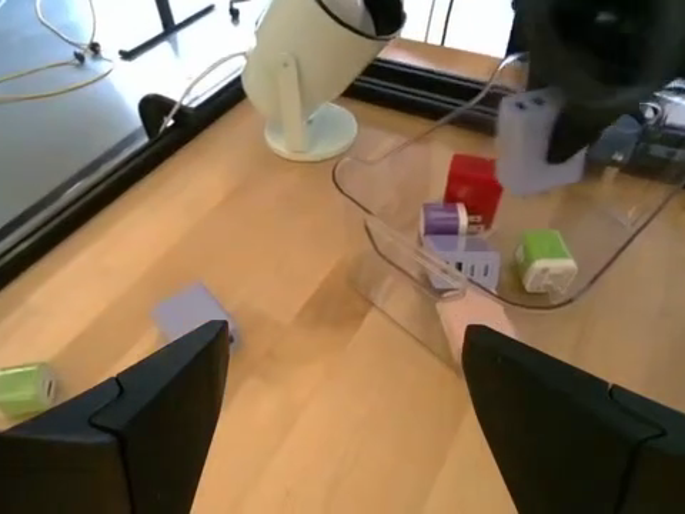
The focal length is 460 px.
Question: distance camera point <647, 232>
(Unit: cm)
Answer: Approximately 42.2 cm.

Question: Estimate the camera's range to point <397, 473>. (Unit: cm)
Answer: Estimated at 28.7 cm.

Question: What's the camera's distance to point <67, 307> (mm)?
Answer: The camera is 367 mm from point <67, 307>.

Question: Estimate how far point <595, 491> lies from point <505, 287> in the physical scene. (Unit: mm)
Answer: The distance is about 329 mm.

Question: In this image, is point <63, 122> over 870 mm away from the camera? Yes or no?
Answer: yes

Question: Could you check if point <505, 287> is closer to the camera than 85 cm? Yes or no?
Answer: yes

